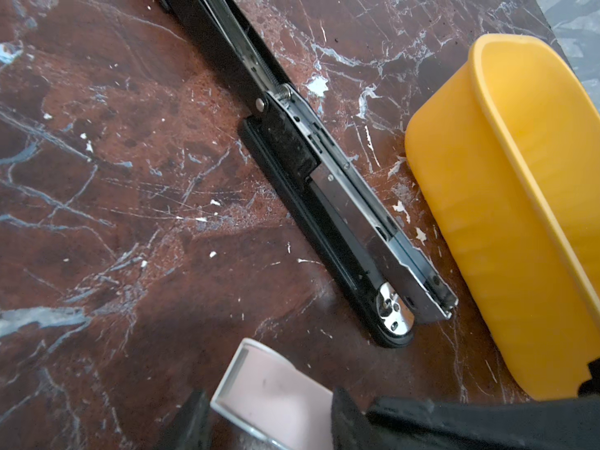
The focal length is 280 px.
The forward offset of the yellow bin at 548,219 from the gripper's fingertips along the tool axis is 0.067 m.
To grasp the yellow bin at 548,219, the jaws have to slide right.
